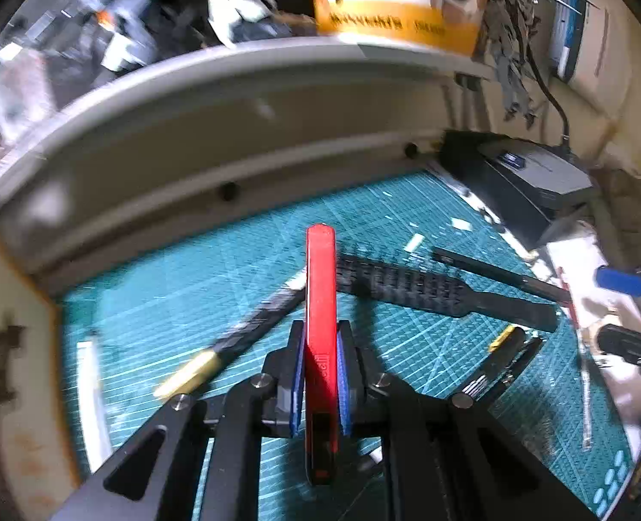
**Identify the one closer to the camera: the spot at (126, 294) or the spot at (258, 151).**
Between the spot at (126, 294) and the spot at (258, 151), the lens is nearest to the spot at (126, 294).

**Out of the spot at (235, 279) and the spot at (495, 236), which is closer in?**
The nearer to the camera, of the spot at (235, 279) and the spot at (495, 236), is the spot at (235, 279).

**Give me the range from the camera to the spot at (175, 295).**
The distance from the camera to the spot at (175, 295) is 17.9 cm.

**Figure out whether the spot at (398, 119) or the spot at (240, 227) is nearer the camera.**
Of the two, the spot at (240, 227) and the spot at (398, 119), the one nearest the camera is the spot at (240, 227).

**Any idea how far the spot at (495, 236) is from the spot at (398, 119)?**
The straight-line distance between the spot at (495, 236) and the spot at (398, 119) is 18.9 cm.

